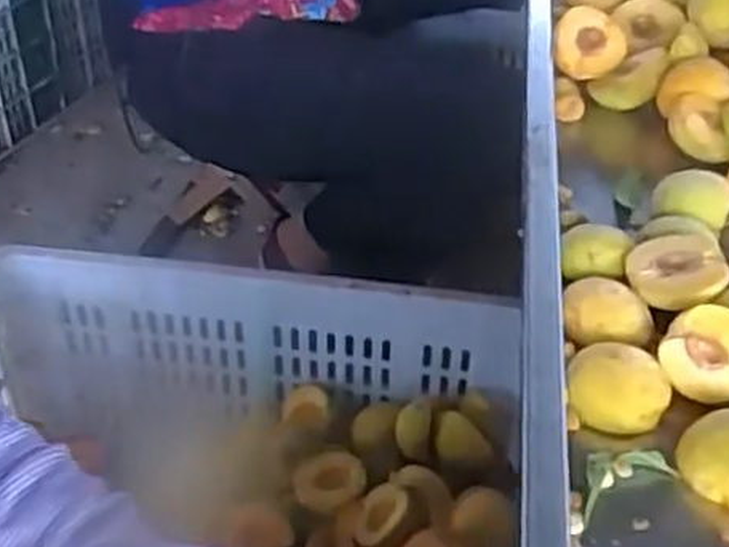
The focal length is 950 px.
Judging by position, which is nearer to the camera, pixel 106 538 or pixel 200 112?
pixel 106 538

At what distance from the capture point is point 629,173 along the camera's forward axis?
83.1cm

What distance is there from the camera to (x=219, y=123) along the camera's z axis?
108.7 cm

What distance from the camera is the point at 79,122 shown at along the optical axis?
1706 millimetres

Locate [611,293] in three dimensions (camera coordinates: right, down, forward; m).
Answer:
(0.157, 0.013, 0.627)

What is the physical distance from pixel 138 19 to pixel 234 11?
0.436ft

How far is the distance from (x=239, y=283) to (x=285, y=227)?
37.6cm

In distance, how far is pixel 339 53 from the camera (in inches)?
39.41

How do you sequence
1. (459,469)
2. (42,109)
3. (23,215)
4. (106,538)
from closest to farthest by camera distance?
1. (106,538)
2. (459,469)
3. (23,215)
4. (42,109)

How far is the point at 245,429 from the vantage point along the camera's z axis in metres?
0.992

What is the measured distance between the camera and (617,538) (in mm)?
508

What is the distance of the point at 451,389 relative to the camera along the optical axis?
2.982 feet

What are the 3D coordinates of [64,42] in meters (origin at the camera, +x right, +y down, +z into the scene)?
(-0.547, -0.422, 1.693)

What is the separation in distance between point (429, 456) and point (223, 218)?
26.57 inches

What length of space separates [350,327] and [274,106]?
0.294 meters

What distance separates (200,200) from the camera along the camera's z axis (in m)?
1.400

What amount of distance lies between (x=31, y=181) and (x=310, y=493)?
3.100 feet

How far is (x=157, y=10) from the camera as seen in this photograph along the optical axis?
1056 mm

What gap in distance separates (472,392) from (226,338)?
23.7 cm

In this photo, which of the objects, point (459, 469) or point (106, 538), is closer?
point (106, 538)

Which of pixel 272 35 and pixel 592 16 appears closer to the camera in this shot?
pixel 592 16

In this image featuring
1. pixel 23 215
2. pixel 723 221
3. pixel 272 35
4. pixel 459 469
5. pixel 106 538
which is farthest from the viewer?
pixel 23 215

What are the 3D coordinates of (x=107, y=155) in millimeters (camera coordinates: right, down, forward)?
(-438, -201, 1591)
